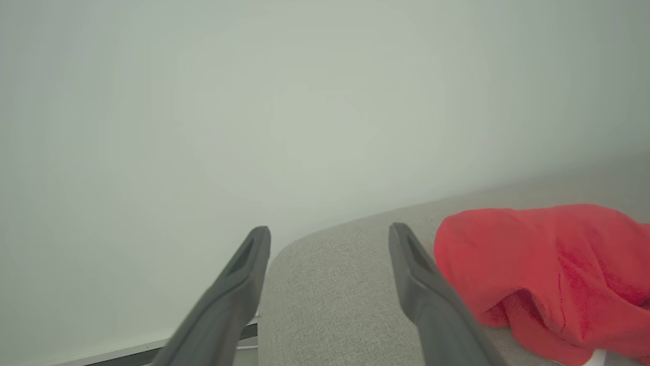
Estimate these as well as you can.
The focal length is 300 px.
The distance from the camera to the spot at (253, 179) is 55.3 cm.
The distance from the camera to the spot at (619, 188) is 36.4 cm.
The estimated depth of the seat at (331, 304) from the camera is 29.3 cm.
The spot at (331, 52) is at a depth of 48.9 cm.
